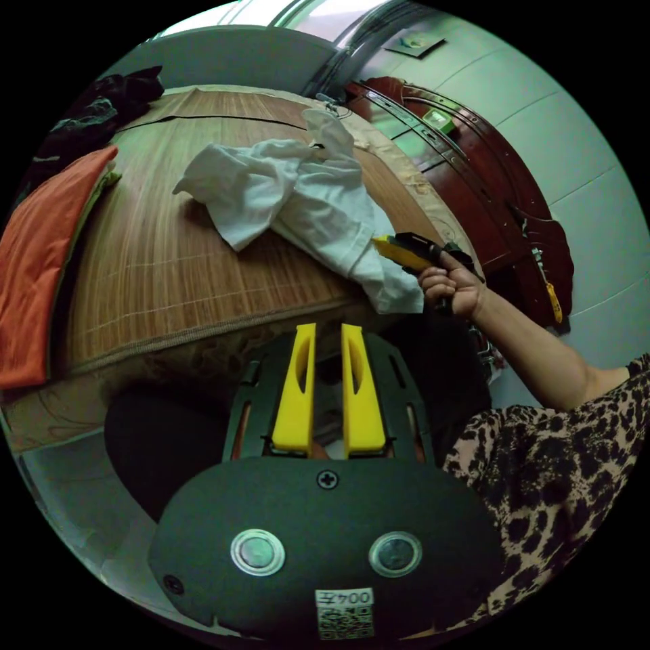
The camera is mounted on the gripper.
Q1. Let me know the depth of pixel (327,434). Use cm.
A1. approx. 82.1 centimeters

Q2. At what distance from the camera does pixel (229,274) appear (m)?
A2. approx. 0.291 meters

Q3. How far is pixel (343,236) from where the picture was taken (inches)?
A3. approx. 14.1 inches

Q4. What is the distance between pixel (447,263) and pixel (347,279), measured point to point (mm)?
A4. approx. 210 millimeters

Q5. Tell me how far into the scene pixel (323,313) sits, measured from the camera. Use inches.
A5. approx. 14.3 inches

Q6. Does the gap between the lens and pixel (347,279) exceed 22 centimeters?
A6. yes

